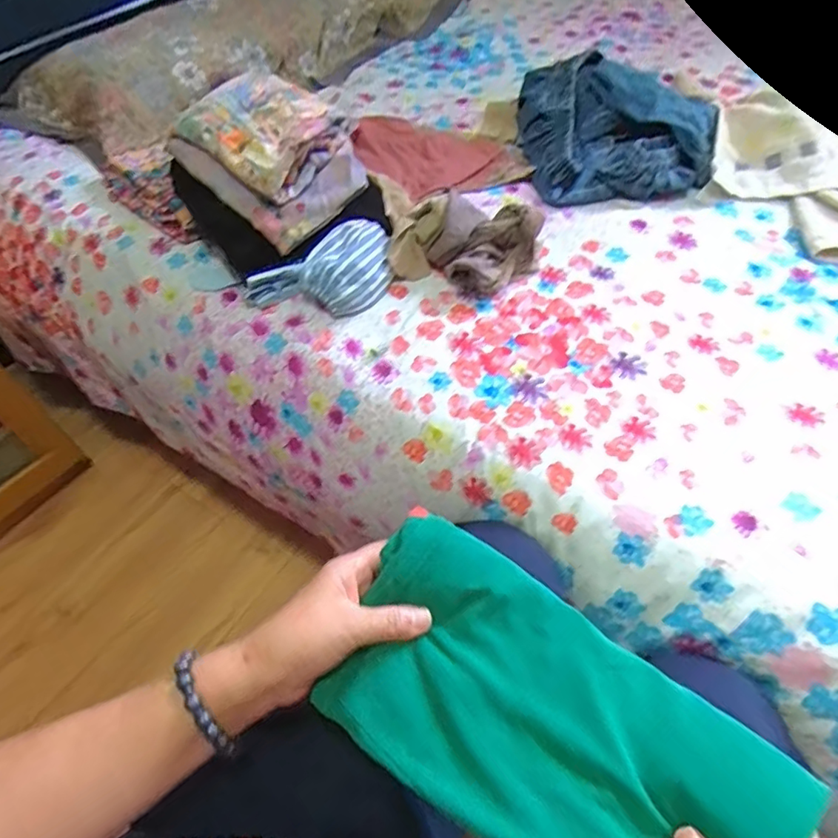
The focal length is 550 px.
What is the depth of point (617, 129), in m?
0.75
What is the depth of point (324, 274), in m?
0.65
